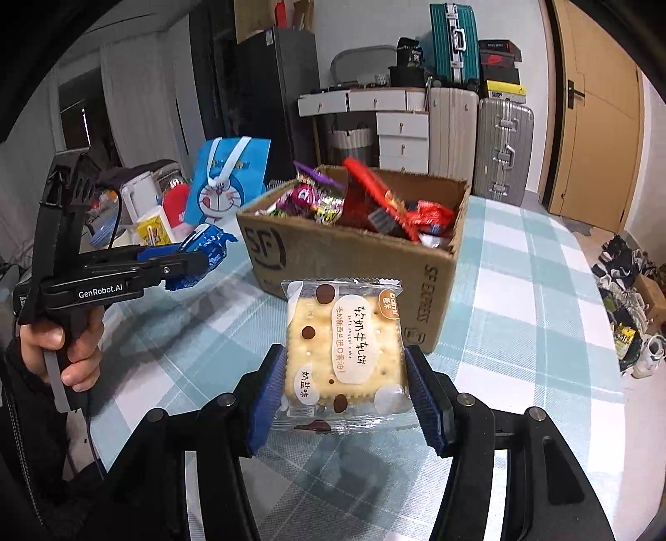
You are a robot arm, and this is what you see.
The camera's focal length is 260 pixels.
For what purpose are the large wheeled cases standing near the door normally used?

Carrying belongings when travelling

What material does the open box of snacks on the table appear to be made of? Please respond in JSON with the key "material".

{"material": "cardboard"}

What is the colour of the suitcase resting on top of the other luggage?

Teal green

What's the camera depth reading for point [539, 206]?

1483mm

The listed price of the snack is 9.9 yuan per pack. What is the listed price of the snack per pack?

9.9 yuan

